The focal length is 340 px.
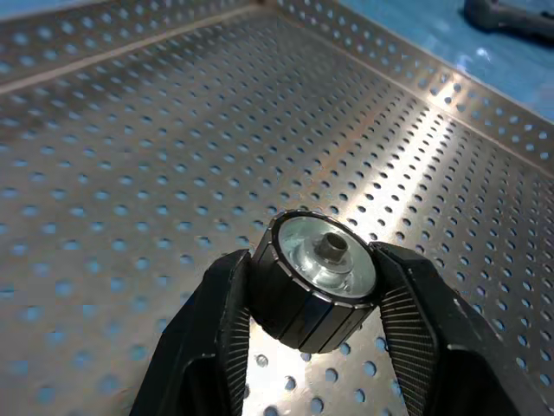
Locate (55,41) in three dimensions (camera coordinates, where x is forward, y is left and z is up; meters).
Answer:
(0.236, 0.158, 0.121)

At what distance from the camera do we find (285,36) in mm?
347

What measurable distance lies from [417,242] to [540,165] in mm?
208

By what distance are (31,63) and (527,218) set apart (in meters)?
0.390

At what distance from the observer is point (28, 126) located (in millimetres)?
198

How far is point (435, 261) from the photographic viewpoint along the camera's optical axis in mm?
221

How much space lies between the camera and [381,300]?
0.093m

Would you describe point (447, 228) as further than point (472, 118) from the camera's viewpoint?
No

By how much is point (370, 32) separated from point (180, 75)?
215 millimetres

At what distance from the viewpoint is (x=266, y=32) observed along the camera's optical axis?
0.340 m

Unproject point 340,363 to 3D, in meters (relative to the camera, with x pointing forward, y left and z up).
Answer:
(0.165, -0.030, -0.073)

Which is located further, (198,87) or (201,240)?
(198,87)

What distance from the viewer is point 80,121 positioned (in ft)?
0.691

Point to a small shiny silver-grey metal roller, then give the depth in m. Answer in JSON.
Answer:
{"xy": [324, 276], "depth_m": 0.089}

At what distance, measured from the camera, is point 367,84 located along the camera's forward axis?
0.335m

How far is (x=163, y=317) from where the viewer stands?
6.17 inches

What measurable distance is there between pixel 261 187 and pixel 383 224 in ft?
0.284

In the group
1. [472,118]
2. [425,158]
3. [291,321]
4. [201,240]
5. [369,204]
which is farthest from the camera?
[472,118]
